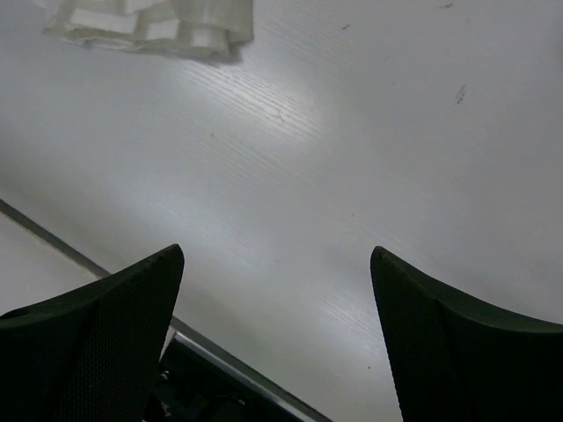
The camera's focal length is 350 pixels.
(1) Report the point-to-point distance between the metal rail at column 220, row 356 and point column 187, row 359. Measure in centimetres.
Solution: about 3.8 centimetres
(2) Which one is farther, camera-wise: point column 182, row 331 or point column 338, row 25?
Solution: point column 182, row 331
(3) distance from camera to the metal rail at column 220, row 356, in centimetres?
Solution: about 37.2 centimetres
